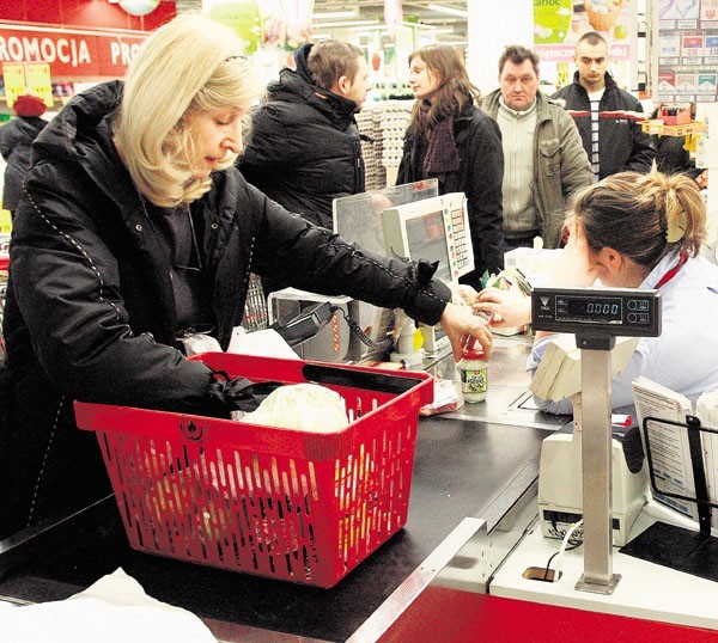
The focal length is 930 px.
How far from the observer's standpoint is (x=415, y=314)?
2.21m

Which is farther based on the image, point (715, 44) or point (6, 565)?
point (715, 44)

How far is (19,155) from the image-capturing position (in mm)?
6254

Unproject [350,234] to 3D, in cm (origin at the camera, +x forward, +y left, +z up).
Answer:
(316, 3, 29)

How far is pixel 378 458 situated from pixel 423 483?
45 centimetres

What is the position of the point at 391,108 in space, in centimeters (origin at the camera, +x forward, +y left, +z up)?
(643, -23, 147)

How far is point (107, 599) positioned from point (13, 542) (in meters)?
0.33

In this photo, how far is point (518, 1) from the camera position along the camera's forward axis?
8.35 meters

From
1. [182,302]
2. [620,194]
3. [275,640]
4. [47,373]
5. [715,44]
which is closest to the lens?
[275,640]

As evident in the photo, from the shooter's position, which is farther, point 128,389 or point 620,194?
point 620,194

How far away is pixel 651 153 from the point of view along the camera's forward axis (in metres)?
5.82

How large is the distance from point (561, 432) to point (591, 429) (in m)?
0.55

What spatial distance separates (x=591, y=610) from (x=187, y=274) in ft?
3.27

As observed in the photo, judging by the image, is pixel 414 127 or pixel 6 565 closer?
pixel 6 565

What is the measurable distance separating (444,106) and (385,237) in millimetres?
2016

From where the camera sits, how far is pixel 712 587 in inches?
64.7

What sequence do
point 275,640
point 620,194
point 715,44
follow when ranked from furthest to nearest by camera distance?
point 715,44
point 620,194
point 275,640

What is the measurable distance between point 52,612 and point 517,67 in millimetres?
4429

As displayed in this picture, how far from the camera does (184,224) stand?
1868mm

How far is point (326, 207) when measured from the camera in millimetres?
4496

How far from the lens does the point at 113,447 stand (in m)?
1.58

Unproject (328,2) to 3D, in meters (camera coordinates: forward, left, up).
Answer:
(19.86, 0.65, 6.78)

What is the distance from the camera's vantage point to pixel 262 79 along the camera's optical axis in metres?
1.79
